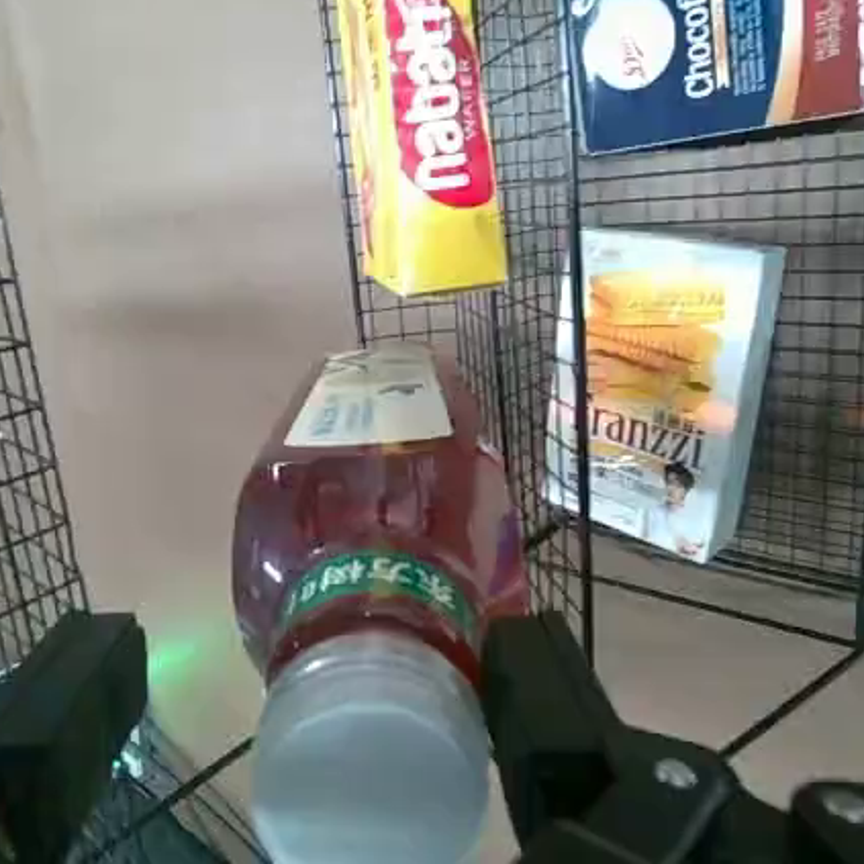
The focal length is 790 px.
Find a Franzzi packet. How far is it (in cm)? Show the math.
Pixel: (664, 395)
Edge pixels: (636, 537), (678, 238)
Apparent size = √((678 − 636)² + (537 − 238)²) = 302 px
Physical size ≈ 15.6 cm
Depth = focal length × physical size ÷ apparent size = 790 × 15.6 ÷ 302 = 40.8 cm
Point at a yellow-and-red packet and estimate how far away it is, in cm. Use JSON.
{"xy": [421, 88], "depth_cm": 24.0}
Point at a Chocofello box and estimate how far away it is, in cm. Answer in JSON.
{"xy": [715, 7], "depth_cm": 32.3}
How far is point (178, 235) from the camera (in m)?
0.718
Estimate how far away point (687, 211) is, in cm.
40.7
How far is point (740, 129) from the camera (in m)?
0.331
